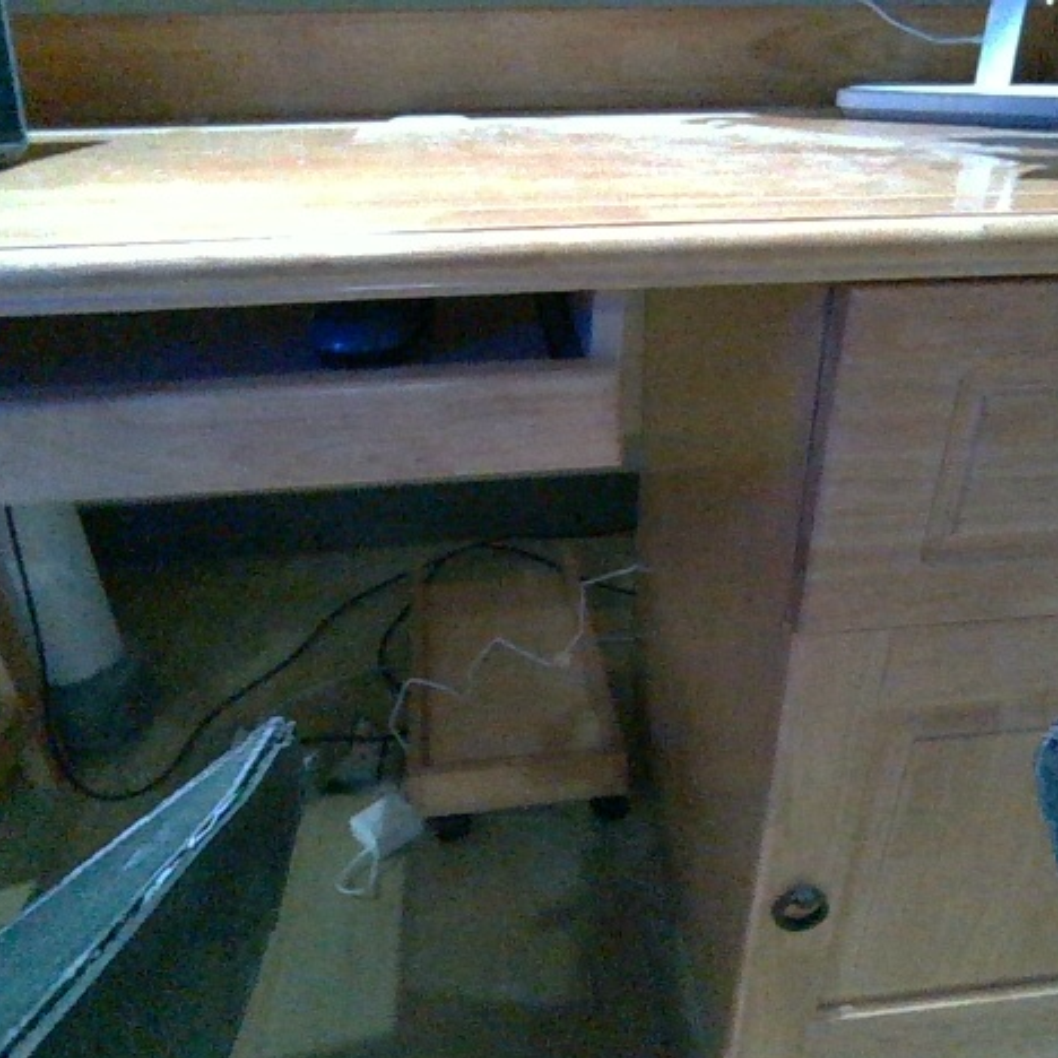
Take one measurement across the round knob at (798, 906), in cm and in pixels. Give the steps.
Real size ~ 4.2 cm
Edge pixels: (772, 906), (828, 906)
Size in the image = 828 - 772 = 56 px
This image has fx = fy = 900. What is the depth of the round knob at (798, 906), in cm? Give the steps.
Depth = focal length * real size / size in the image = 900 * 4.2 / 56 = 67.5 cm
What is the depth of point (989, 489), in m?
0.462
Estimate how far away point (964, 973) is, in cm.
70.0
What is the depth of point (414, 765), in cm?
99.8
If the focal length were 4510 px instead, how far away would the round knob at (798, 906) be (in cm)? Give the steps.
Depth = focal length * real size / size in the image = 4510 * 4.2 / 56 = 338.2 cm
